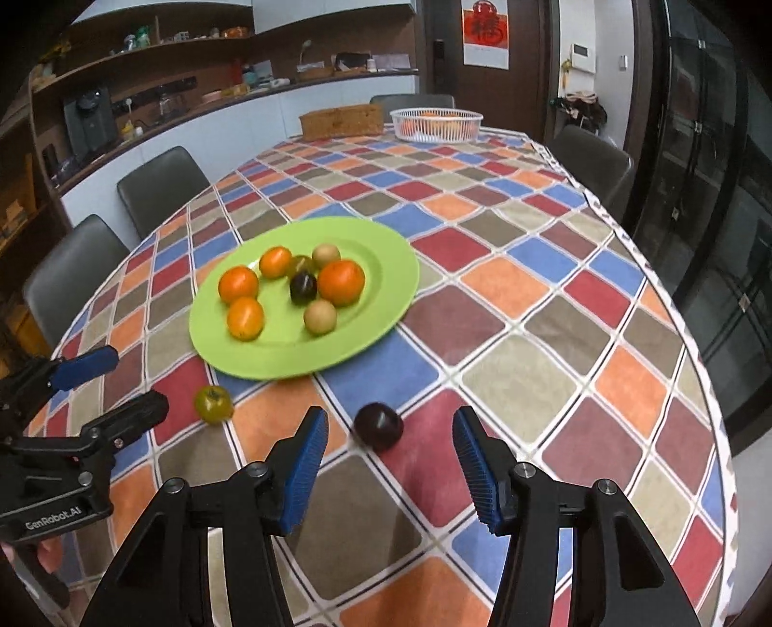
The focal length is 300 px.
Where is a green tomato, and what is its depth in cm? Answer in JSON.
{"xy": [213, 404], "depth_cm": 16.9}
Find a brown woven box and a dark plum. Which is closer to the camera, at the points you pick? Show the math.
Brown woven box: pixel (340, 122), depth: about 72.8 cm
Dark plum: pixel (379, 427), depth: about 15.9 cm
Compare the depths: 15.9 < 72.8
Closer: dark plum
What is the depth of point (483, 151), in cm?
59.0
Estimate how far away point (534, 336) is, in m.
0.22
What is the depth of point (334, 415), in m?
0.18
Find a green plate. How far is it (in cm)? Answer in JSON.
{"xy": [270, 357], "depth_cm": 20.0}
